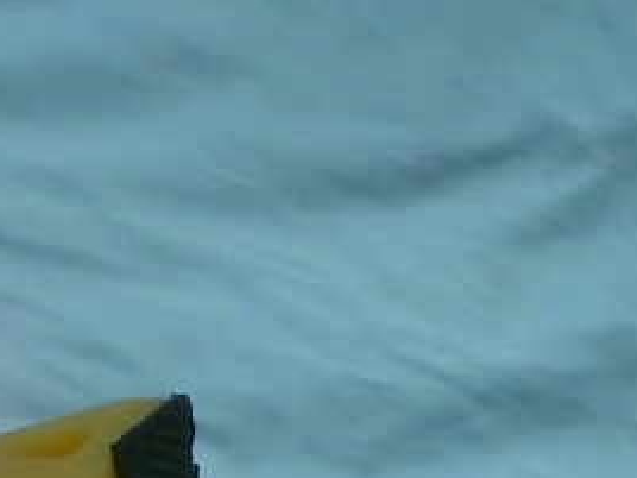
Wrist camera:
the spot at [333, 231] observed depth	0.187 m.
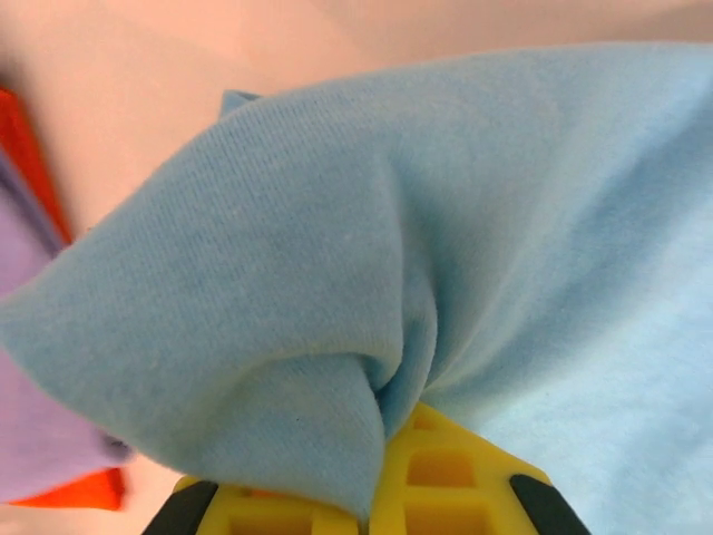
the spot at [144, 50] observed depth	0.183 m.
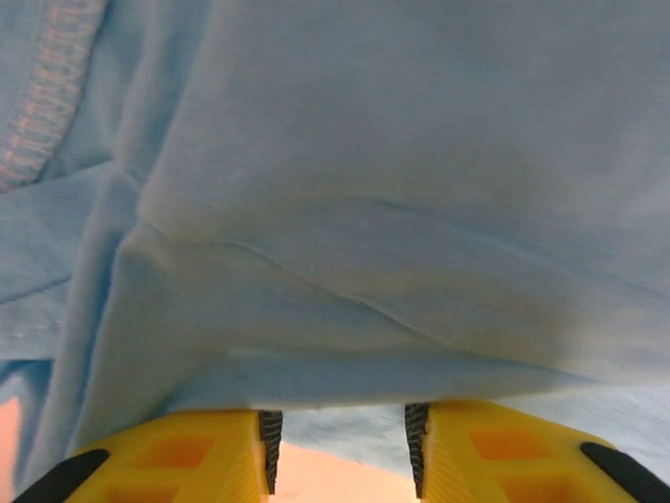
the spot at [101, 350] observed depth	0.081 m.
